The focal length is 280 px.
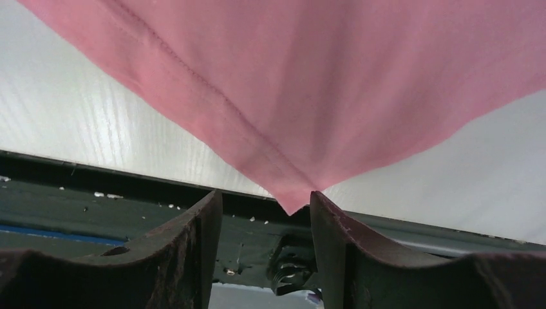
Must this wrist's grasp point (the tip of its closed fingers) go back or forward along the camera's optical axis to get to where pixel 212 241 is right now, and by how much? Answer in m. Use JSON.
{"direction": "back", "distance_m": 0.032}

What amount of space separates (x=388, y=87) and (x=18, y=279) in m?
0.121

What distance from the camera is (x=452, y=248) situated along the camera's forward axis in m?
0.203

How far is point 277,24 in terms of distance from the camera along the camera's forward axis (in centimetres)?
9.8

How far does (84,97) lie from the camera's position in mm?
124

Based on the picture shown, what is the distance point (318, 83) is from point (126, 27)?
7.5 cm

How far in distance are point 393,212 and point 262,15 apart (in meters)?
0.147

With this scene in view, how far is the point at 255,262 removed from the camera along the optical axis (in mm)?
233

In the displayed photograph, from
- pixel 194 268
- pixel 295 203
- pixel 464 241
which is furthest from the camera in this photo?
pixel 464 241

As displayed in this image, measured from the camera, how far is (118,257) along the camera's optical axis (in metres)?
0.061

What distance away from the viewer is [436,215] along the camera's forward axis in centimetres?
18.4

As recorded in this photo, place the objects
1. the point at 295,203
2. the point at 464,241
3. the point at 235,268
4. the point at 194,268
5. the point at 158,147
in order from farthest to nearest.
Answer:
the point at 235,268 > the point at 464,241 > the point at 295,203 > the point at 158,147 > the point at 194,268

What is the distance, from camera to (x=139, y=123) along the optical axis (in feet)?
0.439

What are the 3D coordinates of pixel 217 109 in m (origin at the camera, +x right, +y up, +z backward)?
(-0.025, 0.021, -0.126)

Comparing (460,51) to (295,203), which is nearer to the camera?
(460,51)

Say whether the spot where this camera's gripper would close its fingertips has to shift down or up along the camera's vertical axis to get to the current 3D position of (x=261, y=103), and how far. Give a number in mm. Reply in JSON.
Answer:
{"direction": "up", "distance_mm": 44}

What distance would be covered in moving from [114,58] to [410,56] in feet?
0.378

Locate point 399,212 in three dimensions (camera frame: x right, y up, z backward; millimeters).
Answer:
(83, -37, -182)

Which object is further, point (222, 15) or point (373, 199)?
point (373, 199)

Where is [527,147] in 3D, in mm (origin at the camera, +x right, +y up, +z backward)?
(127, 4, -138)

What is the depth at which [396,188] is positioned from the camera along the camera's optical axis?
0.165m

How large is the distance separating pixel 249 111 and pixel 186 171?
0.058 meters

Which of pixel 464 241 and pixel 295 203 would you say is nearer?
pixel 295 203

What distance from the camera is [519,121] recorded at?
4.96 inches

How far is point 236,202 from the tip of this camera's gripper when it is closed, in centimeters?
4.1

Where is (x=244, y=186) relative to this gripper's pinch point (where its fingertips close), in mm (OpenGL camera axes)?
(-13, 2, -18)

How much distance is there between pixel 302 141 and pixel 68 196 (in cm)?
15.6
